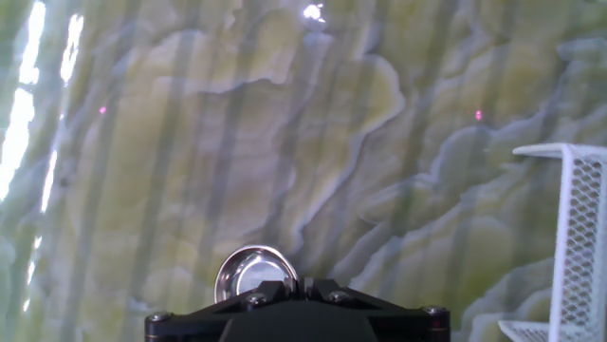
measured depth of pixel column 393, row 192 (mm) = 277
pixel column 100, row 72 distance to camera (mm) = 284
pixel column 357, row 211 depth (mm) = 278
